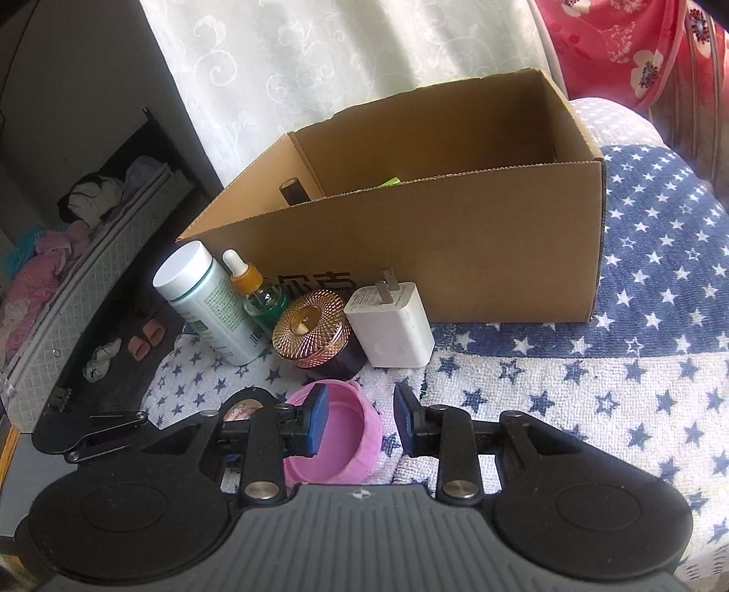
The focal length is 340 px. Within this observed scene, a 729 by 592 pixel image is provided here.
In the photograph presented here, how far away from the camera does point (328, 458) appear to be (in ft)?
0.595

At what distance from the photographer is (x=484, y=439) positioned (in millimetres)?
84

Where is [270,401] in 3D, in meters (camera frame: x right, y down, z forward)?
(-0.063, 0.063, 0.224)

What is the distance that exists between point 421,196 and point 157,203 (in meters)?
2.137

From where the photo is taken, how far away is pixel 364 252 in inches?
7.73

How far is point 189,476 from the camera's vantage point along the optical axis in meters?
0.056

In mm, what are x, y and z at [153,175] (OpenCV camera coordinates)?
(-1346, -871, 1774)

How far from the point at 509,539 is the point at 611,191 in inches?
12.70

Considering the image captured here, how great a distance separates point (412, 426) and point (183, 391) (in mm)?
275

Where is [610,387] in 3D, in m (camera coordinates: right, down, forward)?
(0.135, 0.042, 0.145)

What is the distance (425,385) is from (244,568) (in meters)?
0.172

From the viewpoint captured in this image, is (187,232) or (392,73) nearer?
(187,232)

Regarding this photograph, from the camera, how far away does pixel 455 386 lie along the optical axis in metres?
0.189

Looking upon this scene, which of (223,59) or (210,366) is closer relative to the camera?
(210,366)

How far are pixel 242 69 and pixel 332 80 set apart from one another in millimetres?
210

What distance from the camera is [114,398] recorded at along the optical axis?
126.1 centimetres

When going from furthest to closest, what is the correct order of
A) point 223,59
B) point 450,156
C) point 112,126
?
point 112,126 > point 223,59 > point 450,156

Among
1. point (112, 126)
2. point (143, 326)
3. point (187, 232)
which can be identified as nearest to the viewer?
point (187, 232)

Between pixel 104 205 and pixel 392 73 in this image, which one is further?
pixel 104 205

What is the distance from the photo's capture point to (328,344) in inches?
8.00

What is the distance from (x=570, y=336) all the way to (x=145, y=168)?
2443mm

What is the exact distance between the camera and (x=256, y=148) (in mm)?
532

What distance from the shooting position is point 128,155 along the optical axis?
183.5 centimetres
